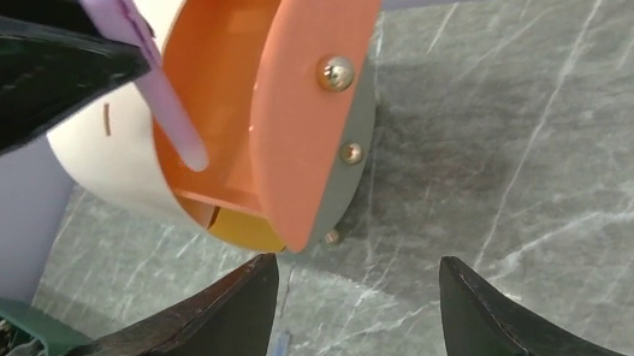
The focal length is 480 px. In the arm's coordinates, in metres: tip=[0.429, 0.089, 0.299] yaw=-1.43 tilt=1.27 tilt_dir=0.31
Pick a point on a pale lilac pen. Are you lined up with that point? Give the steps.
Pale lilac pen: at (111, 9)
Spot straight below the gripper: (538, 338)
Error right in the image ~ -0.103 m
Error up in the image ~ 0.117 m
Image right, in the arm's axes = (cos(yaw), sin(yaw)) = (cos(-1.43), sin(-1.43)) = (0.140, -0.990)
Image up, in the arm's axes = (-sin(yaw), cos(yaw)) = (0.990, 0.140)
Move = error right * image right + error up * image up = -0.103 * (0.140, -0.990) + 0.117 * (0.990, 0.140) = (0.101, 0.118) m
Goal = tip + move = (0.429, 0.089) + (0.101, 0.118) = (0.530, 0.207) m
Length of the move = sqrt(0.101**2 + 0.118**2) = 0.155 m
Lined up (within 0.02 m)? 0.155 >= 0.02, so no
